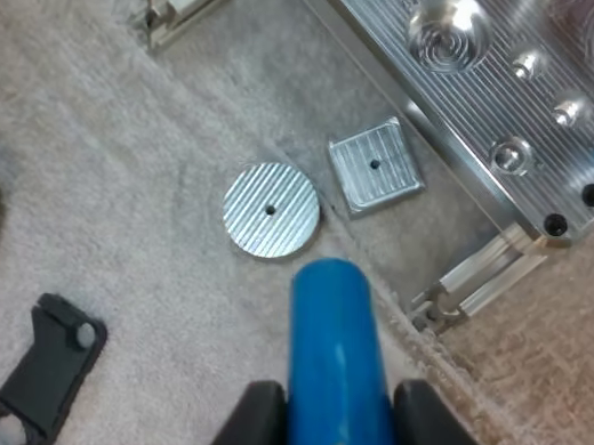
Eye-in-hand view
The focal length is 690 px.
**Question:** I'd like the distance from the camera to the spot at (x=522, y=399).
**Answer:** About 14.2 in from the camera.

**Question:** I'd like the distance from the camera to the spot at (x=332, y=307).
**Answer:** About 4.8 in from the camera.

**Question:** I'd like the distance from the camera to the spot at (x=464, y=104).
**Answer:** About 13.0 in from the camera.

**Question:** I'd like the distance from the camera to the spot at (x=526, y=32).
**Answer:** About 13.1 in from the camera.

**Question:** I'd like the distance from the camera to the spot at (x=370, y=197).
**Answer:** About 13.9 in from the camera.

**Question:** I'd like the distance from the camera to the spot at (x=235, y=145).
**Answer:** About 15.4 in from the camera.

